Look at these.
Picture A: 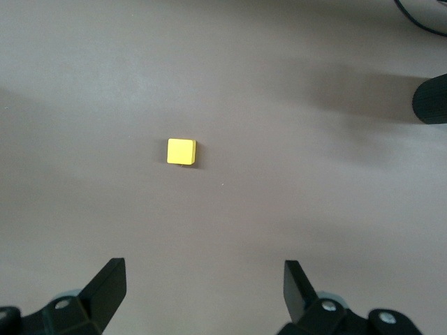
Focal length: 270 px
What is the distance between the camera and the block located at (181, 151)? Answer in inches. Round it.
21 inches

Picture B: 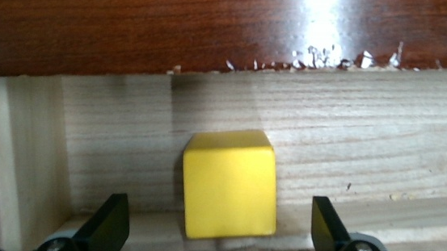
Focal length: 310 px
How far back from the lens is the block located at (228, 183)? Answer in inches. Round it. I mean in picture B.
7 inches

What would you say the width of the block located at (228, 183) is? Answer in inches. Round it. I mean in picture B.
2 inches

